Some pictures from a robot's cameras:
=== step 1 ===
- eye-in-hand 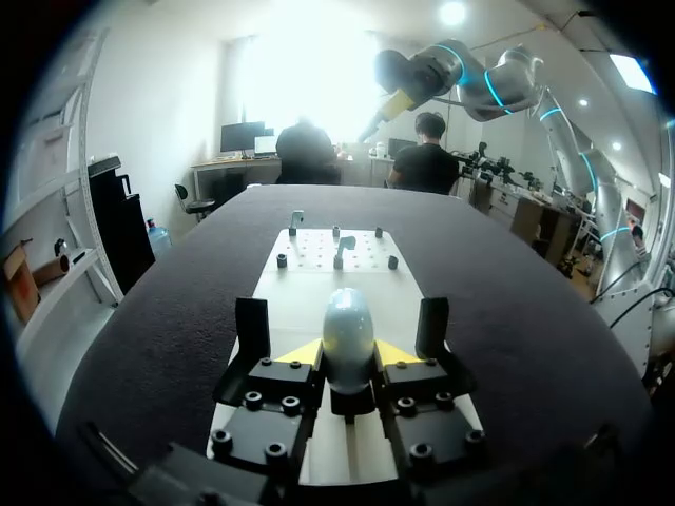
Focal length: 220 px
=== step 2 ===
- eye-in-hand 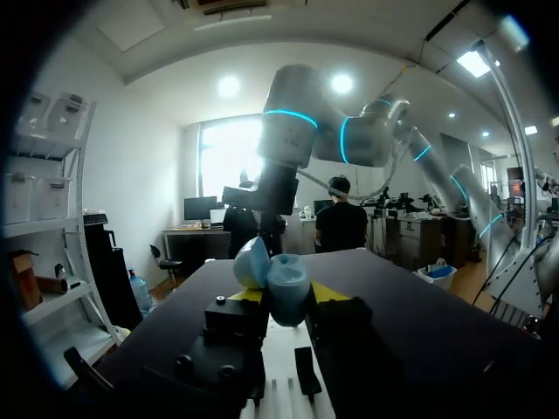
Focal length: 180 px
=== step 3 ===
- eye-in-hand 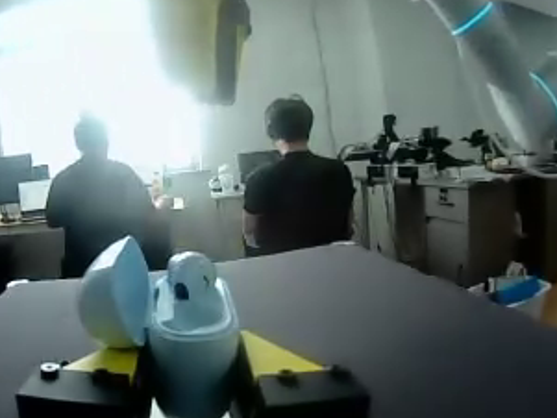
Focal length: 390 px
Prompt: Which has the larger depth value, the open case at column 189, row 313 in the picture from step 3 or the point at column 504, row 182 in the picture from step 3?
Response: the point at column 504, row 182 in the picture from step 3

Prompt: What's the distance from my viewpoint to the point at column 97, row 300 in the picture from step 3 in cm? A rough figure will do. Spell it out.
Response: nine centimetres

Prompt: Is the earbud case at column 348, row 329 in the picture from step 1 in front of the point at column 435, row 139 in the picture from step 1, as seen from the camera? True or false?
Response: true

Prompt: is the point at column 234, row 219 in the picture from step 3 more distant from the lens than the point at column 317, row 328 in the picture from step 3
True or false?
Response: true

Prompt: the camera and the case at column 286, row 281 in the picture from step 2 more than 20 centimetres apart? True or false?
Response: false

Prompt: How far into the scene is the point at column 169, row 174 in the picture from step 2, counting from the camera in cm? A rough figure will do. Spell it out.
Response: two hundred twenty-nine centimetres

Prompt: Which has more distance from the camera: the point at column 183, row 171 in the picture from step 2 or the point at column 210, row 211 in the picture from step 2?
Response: the point at column 183, row 171 in the picture from step 2

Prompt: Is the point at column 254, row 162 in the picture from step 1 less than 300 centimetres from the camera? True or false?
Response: true

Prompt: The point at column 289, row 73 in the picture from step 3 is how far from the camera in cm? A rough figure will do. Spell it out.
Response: two hundred ninety-one centimetres

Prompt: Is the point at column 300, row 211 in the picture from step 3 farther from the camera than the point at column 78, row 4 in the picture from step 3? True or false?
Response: false

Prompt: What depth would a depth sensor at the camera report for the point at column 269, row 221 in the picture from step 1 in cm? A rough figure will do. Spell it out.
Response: thirty-six centimetres

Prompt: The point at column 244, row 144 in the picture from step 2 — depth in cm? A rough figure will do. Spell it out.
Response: two hundred seventy-six centimetres

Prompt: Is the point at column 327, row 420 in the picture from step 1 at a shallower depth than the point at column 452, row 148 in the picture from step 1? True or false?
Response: true

